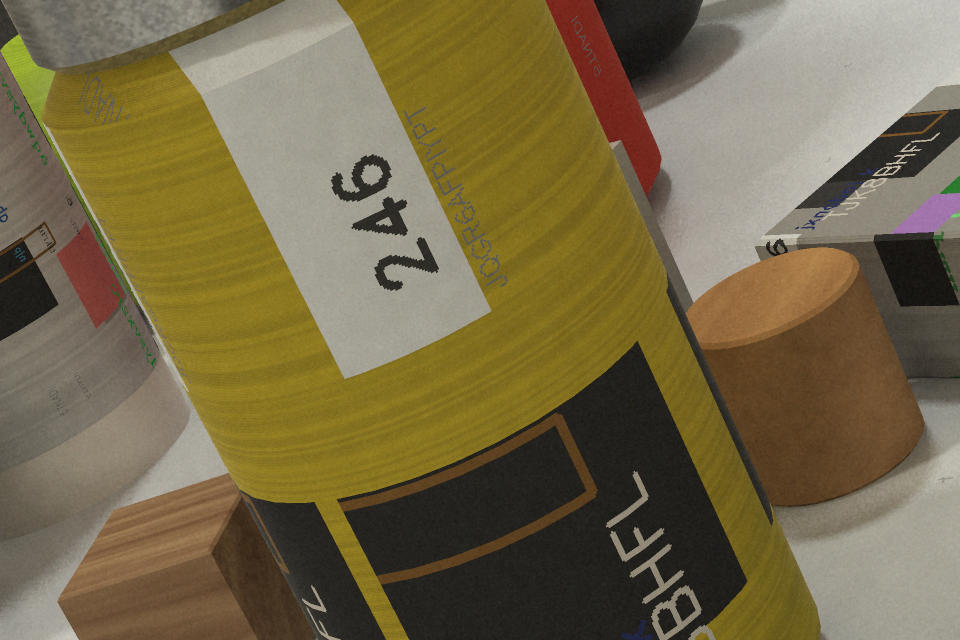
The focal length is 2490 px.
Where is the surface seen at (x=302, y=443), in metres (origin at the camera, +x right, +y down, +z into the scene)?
(-0.022, 0.015, 0.302)

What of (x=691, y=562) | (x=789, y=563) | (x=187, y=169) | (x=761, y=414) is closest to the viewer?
(x=187, y=169)

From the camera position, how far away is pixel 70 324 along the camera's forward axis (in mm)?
514

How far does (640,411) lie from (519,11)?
0.168 feet

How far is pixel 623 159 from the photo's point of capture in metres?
0.421

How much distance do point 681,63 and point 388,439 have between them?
339 millimetres

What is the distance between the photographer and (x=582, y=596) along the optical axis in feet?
1.006

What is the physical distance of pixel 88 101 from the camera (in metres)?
0.294

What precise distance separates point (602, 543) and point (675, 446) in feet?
0.053

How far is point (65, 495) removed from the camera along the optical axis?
1.701 feet

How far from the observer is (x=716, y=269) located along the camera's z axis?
48.8cm

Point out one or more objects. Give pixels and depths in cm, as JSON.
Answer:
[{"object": "cylinder", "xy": [808, 375], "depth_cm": 37.4}]

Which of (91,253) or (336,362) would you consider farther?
(91,253)

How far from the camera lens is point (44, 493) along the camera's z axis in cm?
51.8

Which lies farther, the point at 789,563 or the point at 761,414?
the point at 761,414

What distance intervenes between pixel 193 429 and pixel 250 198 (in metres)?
0.253

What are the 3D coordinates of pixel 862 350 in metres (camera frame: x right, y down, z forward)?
(0.058, 0.005, 0.377)

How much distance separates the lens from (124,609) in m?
0.400
